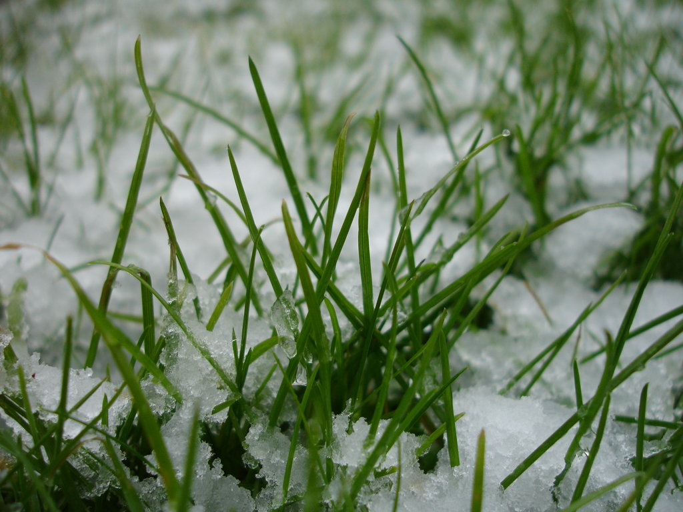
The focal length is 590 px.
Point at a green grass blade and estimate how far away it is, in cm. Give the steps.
Pixel: (331, 262)
Edges: (271, 426), (377, 112)
Apparent size = √((377 - 271)² + (426 - 112)²) = 331 px
Real size ≈ 5.8 cm
Distance = focal length × real size / apparent size = 590 × 5.8 / 331 = 10.3 cm
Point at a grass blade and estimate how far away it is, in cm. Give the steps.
Pixel: (122, 233)
Edges: (87, 367), (151, 113)
Apparent size = √((151 - 87)² + (367 - 113)²) = 262 px
Real size ≈ 5.2 cm
Distance = focal length × real size / apparent size = 590 × 5.2 / 262 = 11.7 cm
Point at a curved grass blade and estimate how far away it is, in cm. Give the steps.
Pixel: (196, 178)
Edges: (137, 39), (261, 311)
Apparent size = √((261 - 137)² + (311 - 39)²) = 299 px
Real size ≈ 6.1 cm
Distance = focal length × real size / apparent size = 590 × 6.1 / 299 = 12.0 cm
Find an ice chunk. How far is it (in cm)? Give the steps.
Pixel: (286, 321)
Edges: (283, 291), (290, 357)
Apparent size = √((290 - 283)² + (357 - 291)²) = 66 px
Real size ≈ 1.2 cm
Distance = focal length × real size / apparent size = 590 × 1.2 / 66 = 10.7 cm
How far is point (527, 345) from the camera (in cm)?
14.2
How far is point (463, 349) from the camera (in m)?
0.141
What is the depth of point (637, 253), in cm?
16.5
